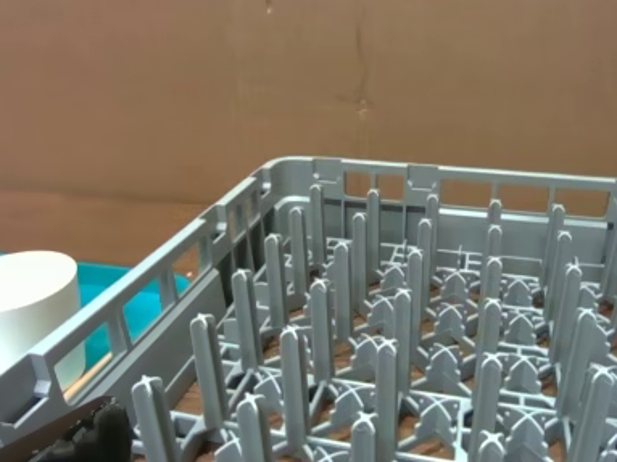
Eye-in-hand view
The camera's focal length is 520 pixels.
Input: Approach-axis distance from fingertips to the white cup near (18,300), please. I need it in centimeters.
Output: Approx. 19.4 cm
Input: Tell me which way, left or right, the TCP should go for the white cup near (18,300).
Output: Left
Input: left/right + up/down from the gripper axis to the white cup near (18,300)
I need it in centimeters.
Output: 21.5 cm to the left, 9.4 cm down
